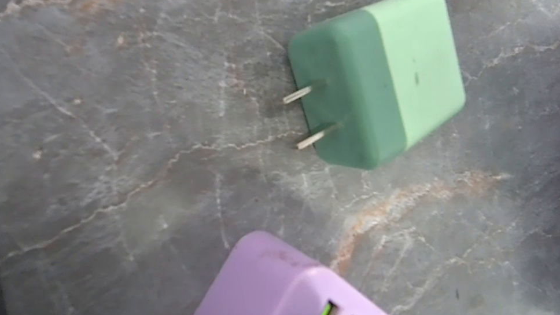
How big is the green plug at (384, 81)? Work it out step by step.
Real span ~ 5.0 cm
Edge pixels: (303, 109), (457, 57)
Span in the image = sqrt((457 - 303)**2 + (109 - 57)**2) = 163 px
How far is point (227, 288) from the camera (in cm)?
11.1
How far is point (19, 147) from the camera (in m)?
0.096
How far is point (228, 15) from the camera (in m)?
0.118
